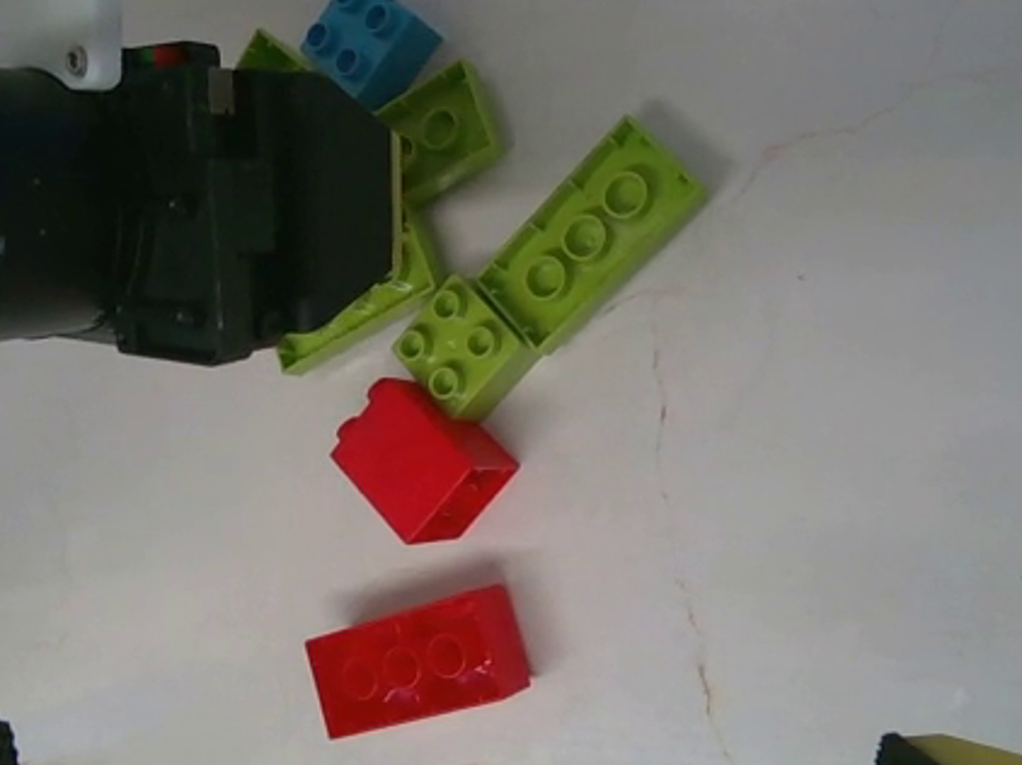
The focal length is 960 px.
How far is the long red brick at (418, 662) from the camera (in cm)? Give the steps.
Physical size ≈ 6.8 cm
Opposite edges: (315, 689), (522, 635)
Size in pixels = √((522 - 315)² + (689 - 635)²) = 214 px
Distance from the camera = focal length × physical size / size in pixels = 960 × 6.8 / 214 = 30.5 cm
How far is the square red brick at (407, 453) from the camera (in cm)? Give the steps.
Physical size ≈ 4.7 cm
Opposite edges: (359, 413), (480, 514)
Size in pixels = √((480 - 359)² + (514 - 413)²) = 158 px
Distance from the camera = focal length × physical size / size in pixels = 960 × 4.7 / 158 = 28.6 cm
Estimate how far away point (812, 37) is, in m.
0.25
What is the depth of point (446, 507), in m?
0.27
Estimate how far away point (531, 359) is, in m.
0.28
